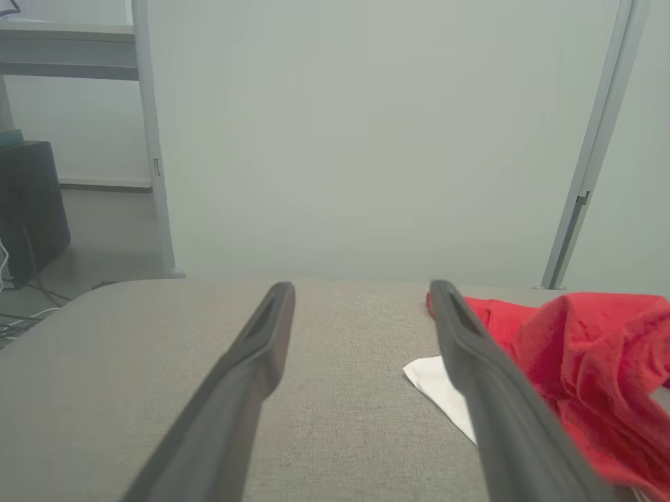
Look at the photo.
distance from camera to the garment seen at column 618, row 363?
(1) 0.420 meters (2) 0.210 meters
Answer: (2) 0.210 meters
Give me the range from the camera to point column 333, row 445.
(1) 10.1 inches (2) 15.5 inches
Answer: (1) 10.1 inches
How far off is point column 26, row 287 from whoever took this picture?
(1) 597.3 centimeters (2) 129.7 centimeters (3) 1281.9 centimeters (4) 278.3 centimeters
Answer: (2) 129.7 centimeters
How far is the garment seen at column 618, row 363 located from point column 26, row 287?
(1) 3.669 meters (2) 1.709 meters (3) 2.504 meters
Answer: (2) 1.709 meters
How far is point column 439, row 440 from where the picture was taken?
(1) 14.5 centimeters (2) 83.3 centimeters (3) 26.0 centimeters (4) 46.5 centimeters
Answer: (3) 26.0 centimeters
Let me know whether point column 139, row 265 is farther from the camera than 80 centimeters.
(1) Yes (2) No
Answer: (1) Yes
